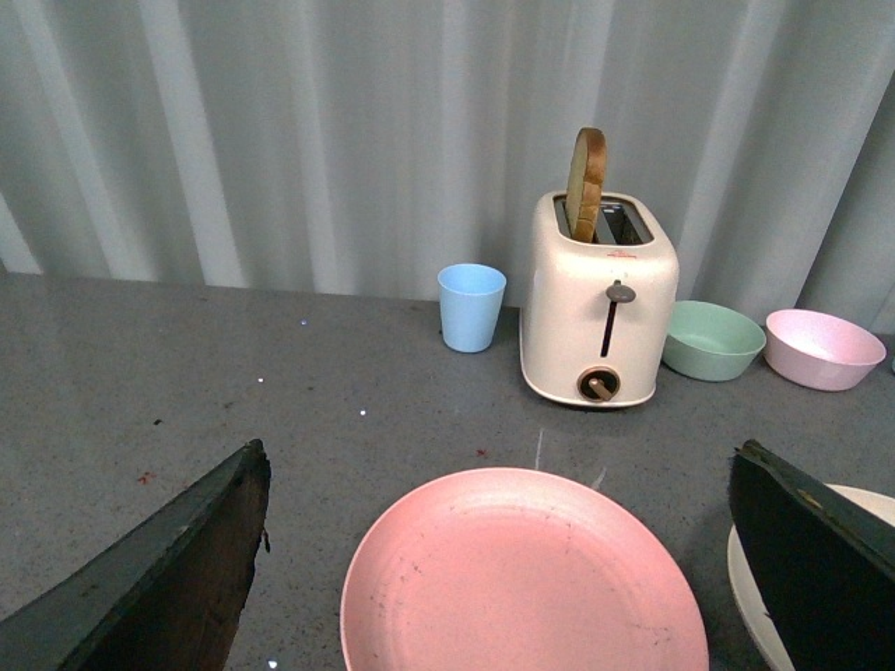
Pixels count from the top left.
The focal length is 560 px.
<question>Give the sideways, vertical and forward/back distances from the fingertips to the pink plate @ <526, 580>. [m] No need to be exact. Use a full sentence.</question>
<answer>To bring the fingertips to the pink plate @ <526, 580>, the gripper must move 0.05 m right, 0.28 m down and 0.18 m forward.</answer>
